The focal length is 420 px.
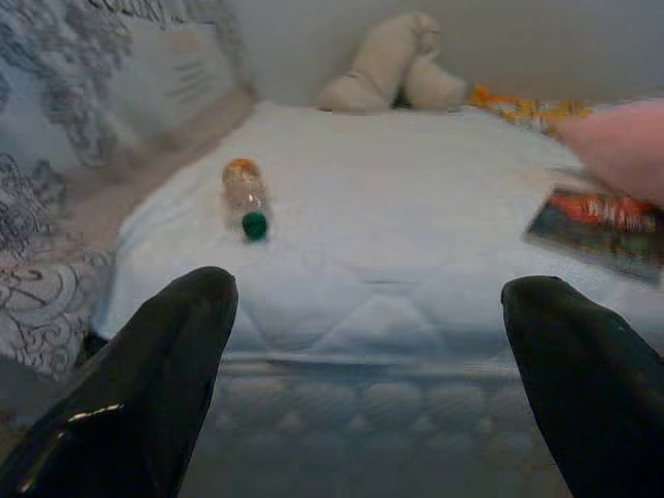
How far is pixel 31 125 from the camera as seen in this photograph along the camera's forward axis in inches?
16.76

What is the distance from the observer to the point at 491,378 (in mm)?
441

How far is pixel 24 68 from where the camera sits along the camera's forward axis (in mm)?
427

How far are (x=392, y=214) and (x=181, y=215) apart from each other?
11.01 inches

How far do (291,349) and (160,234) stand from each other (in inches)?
8.29

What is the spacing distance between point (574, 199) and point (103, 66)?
68.3 centimetres

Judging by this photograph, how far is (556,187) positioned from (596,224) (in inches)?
5.26

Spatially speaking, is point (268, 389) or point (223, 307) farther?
point (268, 389)

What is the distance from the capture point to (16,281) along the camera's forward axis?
32.4 cm

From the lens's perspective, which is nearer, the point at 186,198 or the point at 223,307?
the point at 223,307

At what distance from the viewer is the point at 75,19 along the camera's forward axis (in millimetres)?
525

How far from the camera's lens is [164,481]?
6.6 centimetres

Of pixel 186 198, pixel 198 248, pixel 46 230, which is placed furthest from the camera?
pixel 186 198

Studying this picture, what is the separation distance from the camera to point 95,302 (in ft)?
1.223

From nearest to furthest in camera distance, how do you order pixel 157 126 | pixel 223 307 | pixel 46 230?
pixel 223 307
pixel 46 230
pixel 157 126

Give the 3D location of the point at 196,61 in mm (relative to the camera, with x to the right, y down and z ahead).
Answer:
(-306, -416, 923)

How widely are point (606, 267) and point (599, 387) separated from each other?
47.4 centimetres

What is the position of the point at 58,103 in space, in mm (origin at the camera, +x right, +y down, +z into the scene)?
(-311, -165, 470)

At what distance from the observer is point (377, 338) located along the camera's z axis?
1.399 ft

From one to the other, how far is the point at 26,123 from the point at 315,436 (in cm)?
43.5

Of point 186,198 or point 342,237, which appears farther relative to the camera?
point 186,198

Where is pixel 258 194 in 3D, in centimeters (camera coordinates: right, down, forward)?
(-9.9, -7.2, 54.5)

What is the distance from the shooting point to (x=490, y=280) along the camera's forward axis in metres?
0.456
